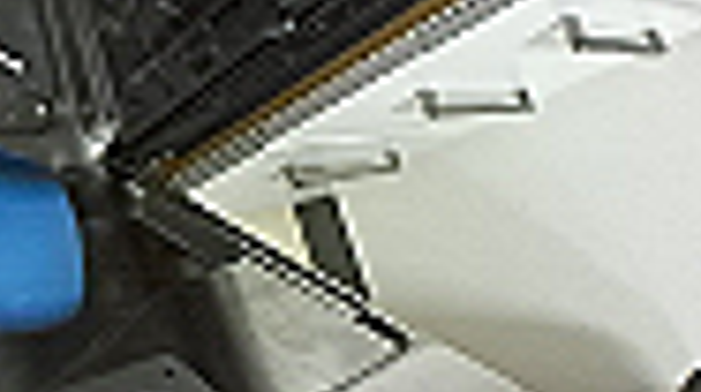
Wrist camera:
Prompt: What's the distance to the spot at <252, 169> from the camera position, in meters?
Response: 0.886 m

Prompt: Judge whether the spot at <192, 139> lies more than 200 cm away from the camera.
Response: nope

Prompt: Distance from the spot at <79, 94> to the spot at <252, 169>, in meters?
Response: 0.274 m

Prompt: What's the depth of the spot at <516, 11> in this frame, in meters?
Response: 0.613 m

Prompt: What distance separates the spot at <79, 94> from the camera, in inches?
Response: 35.9 in

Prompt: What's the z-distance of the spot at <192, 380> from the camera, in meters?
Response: 0.462 m

